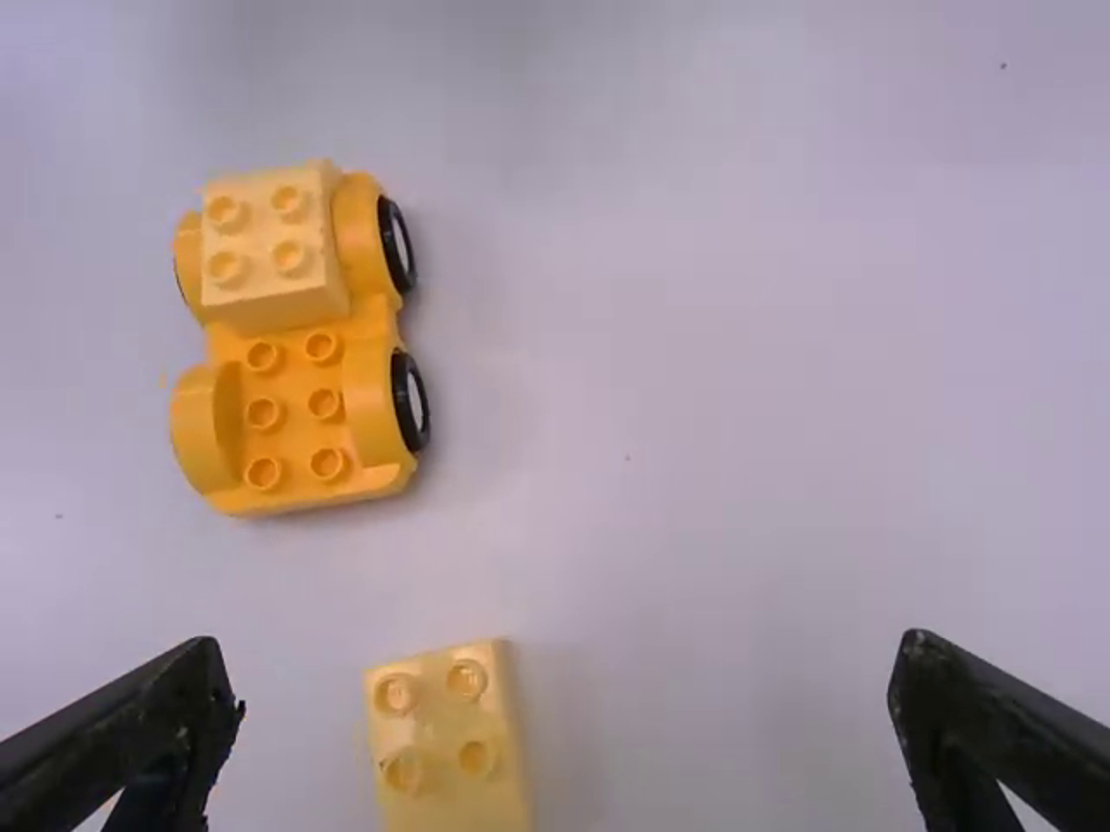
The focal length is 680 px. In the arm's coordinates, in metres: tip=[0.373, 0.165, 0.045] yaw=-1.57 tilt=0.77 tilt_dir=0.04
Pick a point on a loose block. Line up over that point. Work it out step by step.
Loose block: pixel (448, 747)
Spot straight below the gripper: (575, 661)
Error right in the image ≈ -0.028 m
Error up in the image ≈ -0.017 m
Image right, in the arm's axes = (cos(yaw), sin(yaw)) = (cos(-1.57), sin(-1.57)) = (0.001, -1.000)
Image up, in the arm's axes = (-sin(yaw), cos(yaw)) = (1.000, 0.001)
Move = error right × image right + error up × image up = -0.028 × (0.001, -1.000) + (-0.017) × (1.000, 0.001) = (-0.017, 0.028) m
Target = tip + move = (0.373, 0.165) + (-0.017, 0.028) = (0.356, 0.193) m
Distance to move = √((-0.017)² + 0.028²) = 0.033 m
Lined up before the move (within 0.02 m)? 0.033 ≥ 0.02, so no
